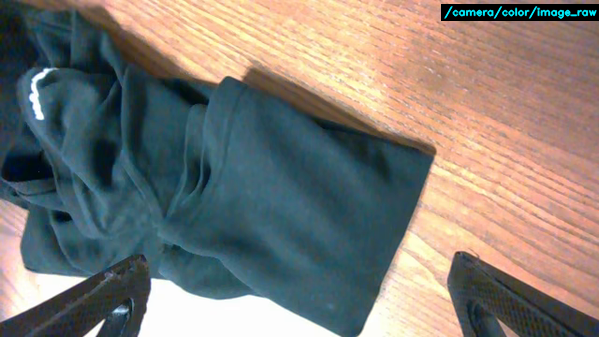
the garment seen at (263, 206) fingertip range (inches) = 5.8
